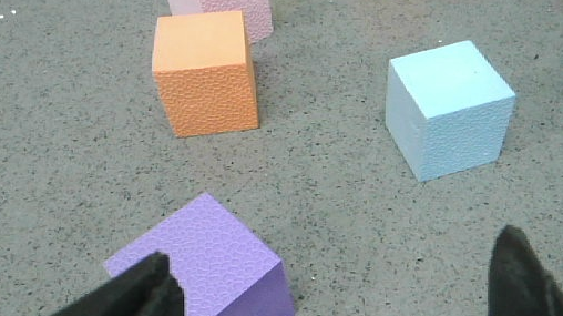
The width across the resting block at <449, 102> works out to 3.5 inches.
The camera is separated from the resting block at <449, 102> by 12.7 inches.
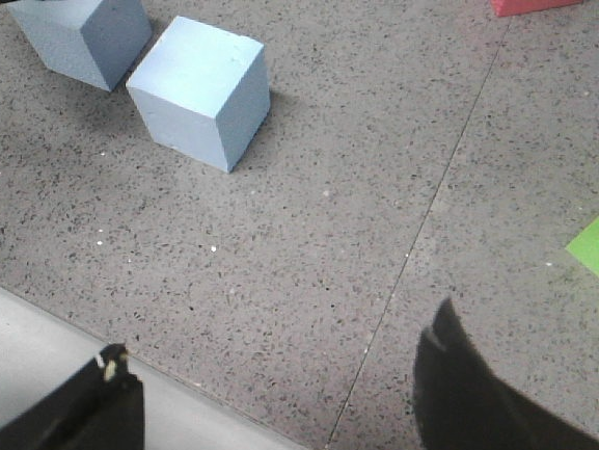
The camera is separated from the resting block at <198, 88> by 11.6 inches.
